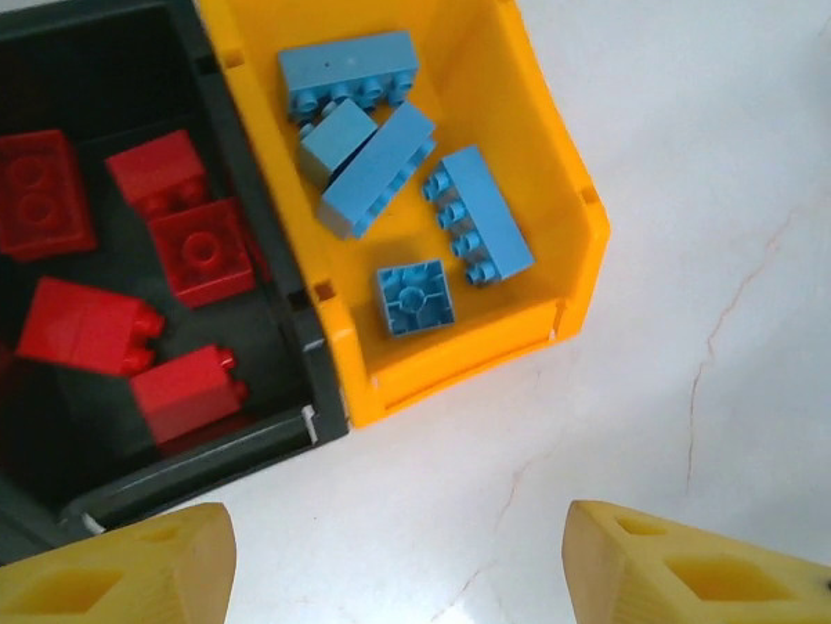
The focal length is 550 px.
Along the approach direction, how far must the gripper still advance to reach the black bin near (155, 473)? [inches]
about 3.6 inches

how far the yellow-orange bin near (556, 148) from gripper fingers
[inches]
about 6.9 inches

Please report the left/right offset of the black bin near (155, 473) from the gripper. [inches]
left: 3.6 inches

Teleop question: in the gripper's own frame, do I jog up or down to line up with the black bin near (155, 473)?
down

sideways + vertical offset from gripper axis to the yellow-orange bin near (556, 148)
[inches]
right: 2.5 inches, up: 1.7 inches

